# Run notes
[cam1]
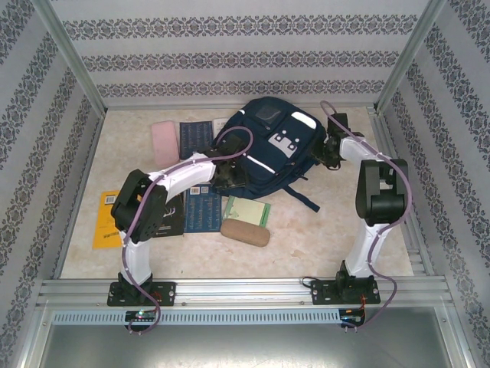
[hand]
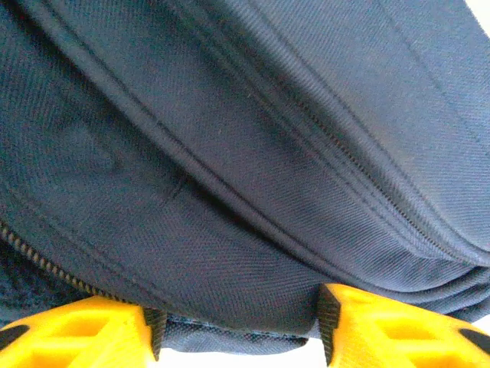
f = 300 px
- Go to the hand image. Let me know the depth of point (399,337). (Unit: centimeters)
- Approximately 7.1 cm.
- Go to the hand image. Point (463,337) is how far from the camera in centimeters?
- Approximately 6.0 cm.
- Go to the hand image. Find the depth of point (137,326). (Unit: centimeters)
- Approximately 6.8 cm.
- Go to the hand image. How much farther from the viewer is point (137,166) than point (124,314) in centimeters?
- Approximately 2.4 cm.
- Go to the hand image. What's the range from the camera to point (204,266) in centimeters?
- Approximately 9.2 cm.
